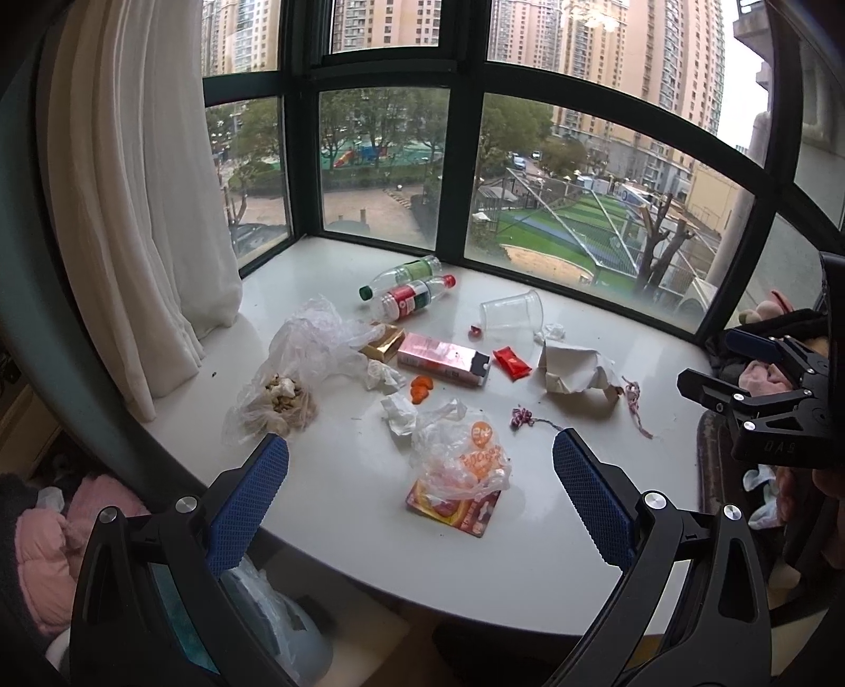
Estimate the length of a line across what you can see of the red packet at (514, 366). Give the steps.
Physical size ≈ 7.7 cm
Opposite edges: (497, 349), (525, 377)
Apparent size = √((525 - 497)² + (377 - 349)²) = 40 px
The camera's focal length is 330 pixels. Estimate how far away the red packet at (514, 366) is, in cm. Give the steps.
Distance = focal length · physical size / apparent size = 330 · 7.7 / 40 = 63.5 cm
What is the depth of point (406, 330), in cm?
68.1
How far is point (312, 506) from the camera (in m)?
0.39
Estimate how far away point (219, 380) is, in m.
0.54
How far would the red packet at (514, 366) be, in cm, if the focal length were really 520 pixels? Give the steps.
Distance = focal length · physical size / apparent size = 520 · 7.7 / 40 = 100.1 cm
